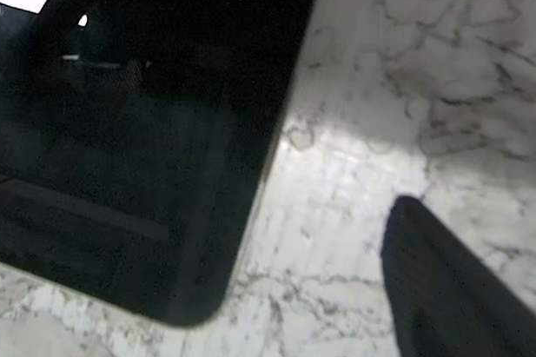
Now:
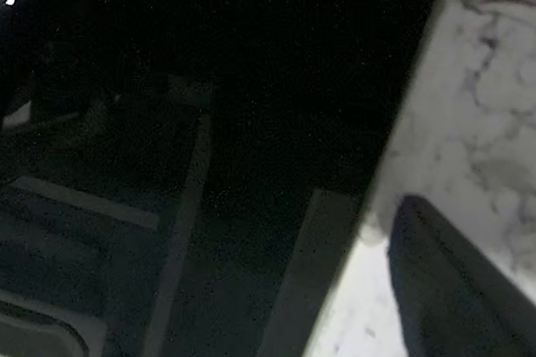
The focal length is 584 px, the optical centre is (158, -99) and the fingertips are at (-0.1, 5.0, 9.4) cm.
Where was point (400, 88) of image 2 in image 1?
[317, 1]
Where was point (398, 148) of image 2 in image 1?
[320, 59]
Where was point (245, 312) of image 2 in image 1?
[194, 217]
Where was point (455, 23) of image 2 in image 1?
out of view
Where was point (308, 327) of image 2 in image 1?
[245, 222]
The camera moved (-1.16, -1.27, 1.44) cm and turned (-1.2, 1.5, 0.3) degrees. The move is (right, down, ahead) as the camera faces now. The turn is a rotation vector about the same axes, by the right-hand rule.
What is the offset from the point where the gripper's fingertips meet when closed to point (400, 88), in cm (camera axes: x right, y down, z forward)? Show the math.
In image 1: (317, 1)
Lens distortion: small
Corrected for the turn = (317, 1) rotated by (1.2, -1.5, -0.3) degrees = (301, -13)
Parallax in y = -13 - 88 = -101 px
Pixels from centre = -13 - (-99) = 86 px
Depth = (focal length * move down - pixels from centre * move ahead) / parallax = (584 * (-1.27) - 86 * 1.44) / (-101) = (-741.68 - 123.84) / (-101) = -865.52 / (-101) = 8.6 cm
Right of the camera ~ 3.6 cm
Down from the camera ~ 2.6 cm
Offset = (right, down, depth) - fingertips = (3.6, 2.6, 8.6) - (-0.1, 5.0, 9.4) = (3.7, -2.4, -0.8) cm
Between the fingers? no
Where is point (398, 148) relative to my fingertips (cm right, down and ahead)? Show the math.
In image 1: (320, 59)
Lens distortion: small
Corrected for the turn = (320, 59) rotated by (1.2, -1.5, -0.3) degrees = (304, 44)
Parallax in y = 44 - 148 = -104 px
Pixels from centre = 44 - (-99) = 143 px
Depth = (focal length * move down - pixels from centre * move ahead) / parallax = (584 * (-1.27) - 143 * 1.44) / (-104) = (-741.68 - 205.92) / (-104) = -947.6 / (-104) = 9.1 cm
Right of the camera ~ 3.8 cm
Down from the camera ~ 3.6 cm
Offset = (right, down, depth) - fingertips = (3.8, 3.6, 9.1) - (-0.1, 5.0, 9.4) = (3.9, -1.4, -0.3) cm
Between the fingers? maybe
